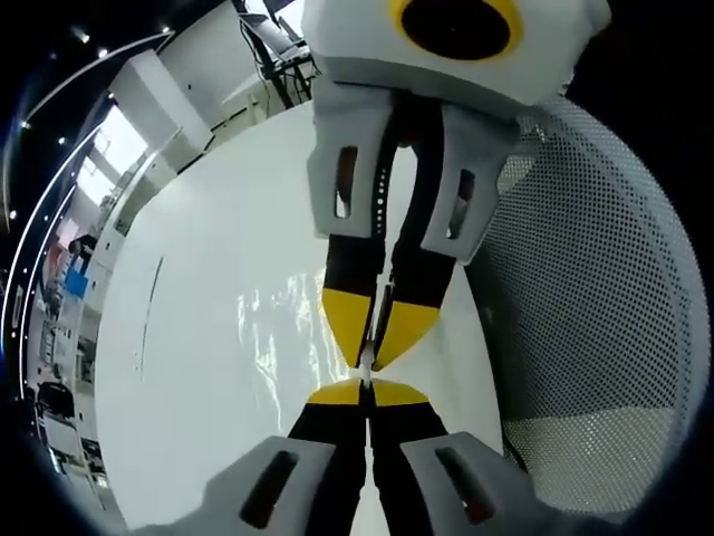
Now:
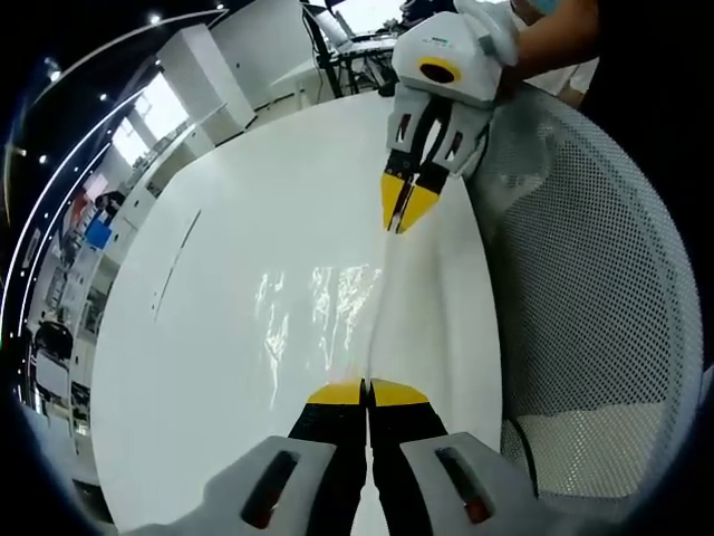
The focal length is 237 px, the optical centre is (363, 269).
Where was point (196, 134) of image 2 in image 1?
[157, 164]
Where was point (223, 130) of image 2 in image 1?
[183, 155]
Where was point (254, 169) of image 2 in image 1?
[213, 196]
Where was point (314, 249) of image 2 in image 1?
[283, 280]
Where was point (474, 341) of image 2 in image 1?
[470, 356]
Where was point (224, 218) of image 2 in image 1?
[190, 255]
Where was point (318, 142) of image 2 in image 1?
[273, 157]
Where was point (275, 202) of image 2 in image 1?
[237, 231]
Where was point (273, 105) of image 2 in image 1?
[229, 122]
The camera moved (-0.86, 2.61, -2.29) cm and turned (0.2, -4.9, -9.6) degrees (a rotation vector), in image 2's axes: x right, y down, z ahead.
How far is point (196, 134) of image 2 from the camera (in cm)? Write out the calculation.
In image 1: (157, 164)
Lens distortion: too large to triangulate
Depth ≈ 232.2 cm
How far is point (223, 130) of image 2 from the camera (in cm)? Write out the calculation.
In image 1: (183, 155)
Lens distortion: too large to triangulate
Depth ≈ 314.5 cm
